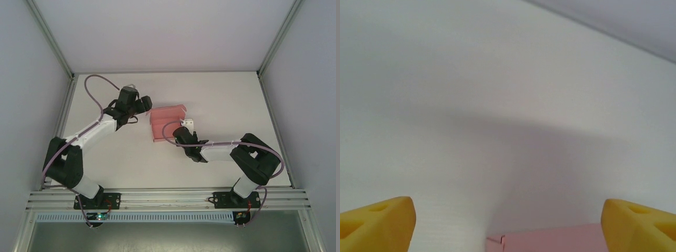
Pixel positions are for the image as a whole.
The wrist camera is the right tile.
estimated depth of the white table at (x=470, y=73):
30.2cm
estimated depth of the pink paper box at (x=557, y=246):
27.5cm
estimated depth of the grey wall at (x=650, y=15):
47.4cm
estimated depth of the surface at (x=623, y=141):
38.1cm
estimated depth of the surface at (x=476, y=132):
27.9cm
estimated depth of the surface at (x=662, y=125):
44.2cm
